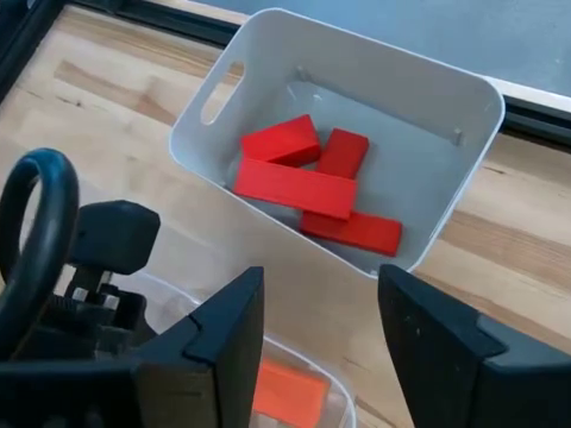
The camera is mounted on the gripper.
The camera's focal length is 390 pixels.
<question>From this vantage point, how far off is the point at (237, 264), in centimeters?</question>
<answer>33.3</answer>
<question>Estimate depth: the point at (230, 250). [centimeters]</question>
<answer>33.8</answer>
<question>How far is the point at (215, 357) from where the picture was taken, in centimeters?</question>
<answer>6.0</answer>
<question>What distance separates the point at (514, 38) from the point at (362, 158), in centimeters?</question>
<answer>18.6</answer>
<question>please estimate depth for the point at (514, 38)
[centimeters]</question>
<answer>34.6</answer>
